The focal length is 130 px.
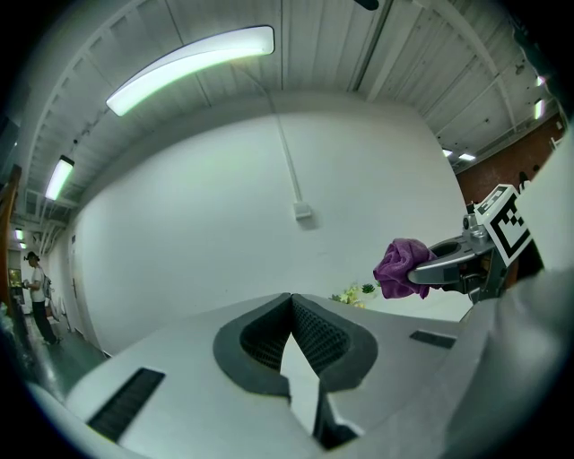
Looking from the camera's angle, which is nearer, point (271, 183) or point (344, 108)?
point (271, 183)

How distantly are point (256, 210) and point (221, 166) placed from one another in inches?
15.98

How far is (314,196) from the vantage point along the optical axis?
789 mm

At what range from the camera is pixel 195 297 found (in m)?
0.684

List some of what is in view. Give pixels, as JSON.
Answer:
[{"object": "strip light", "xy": [192, 66]}]

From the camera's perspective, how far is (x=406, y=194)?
0.815 meters

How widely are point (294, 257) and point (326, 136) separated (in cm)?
87.5

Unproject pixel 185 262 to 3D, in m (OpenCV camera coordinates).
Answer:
(-0.648, 0.217, 0.715)

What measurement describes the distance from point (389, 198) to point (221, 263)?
1164 mm

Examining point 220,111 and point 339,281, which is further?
point 220,111

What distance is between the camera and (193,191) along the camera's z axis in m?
0.778

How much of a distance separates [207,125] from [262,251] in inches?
44.26

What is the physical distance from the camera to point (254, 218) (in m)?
0.764

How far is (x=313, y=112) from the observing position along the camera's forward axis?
0.895 metres

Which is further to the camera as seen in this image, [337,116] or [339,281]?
[337,116]

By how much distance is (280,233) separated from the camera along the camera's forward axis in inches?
29.73

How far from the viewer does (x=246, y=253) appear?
0.736 meters

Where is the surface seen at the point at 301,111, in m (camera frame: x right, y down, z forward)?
(0.107, -0.941, 0.893)
